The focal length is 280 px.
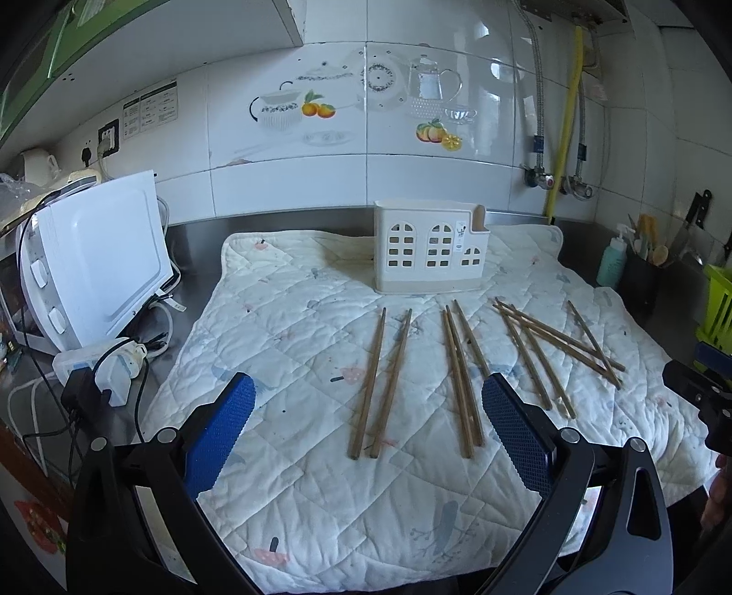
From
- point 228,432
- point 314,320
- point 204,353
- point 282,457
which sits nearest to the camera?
point 228,432

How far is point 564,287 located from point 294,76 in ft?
2.264

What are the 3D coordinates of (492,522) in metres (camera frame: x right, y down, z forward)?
(0.094, 0.173, 0.148)

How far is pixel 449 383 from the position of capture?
0.287 metres

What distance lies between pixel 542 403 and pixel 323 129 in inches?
22.37

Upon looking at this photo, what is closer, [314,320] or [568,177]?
[314,320]

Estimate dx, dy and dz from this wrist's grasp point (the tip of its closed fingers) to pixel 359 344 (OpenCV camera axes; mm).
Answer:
(-12, 25, 217)

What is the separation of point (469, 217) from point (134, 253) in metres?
0.581

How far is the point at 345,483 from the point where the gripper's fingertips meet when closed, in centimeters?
12.9

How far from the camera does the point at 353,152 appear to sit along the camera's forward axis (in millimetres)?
505

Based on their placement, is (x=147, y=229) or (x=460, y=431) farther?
(x=147, y=229)

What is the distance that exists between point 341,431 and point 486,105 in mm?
639

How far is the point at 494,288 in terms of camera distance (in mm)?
481

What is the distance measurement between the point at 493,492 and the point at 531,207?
0.633m

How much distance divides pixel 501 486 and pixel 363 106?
609 mm

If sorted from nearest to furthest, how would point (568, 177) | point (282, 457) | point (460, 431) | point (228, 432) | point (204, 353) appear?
1. point (228, 432)
2. point (282, 457)
3. point (460, 431)
4. point (204, 353)
5. point (568, 177)

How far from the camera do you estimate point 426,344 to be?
13.63 inches

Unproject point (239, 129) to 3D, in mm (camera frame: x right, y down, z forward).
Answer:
(-261, -335, 451)

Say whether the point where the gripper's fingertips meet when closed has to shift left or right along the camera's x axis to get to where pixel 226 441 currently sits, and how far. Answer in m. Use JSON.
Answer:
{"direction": "left", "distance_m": 0.048}

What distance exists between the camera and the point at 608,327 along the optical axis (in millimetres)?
351

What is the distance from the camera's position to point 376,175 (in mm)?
532

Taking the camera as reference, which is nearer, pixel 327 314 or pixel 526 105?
pixel 327 314

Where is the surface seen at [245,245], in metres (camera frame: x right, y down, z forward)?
(-0.252, -0.103, 0.531)

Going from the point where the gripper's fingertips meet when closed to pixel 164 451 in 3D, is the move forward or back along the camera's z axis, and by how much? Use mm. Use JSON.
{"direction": "back", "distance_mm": 77}

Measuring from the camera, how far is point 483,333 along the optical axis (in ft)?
1.191

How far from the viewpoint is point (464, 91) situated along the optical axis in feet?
1.473

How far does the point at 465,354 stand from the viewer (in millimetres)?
330
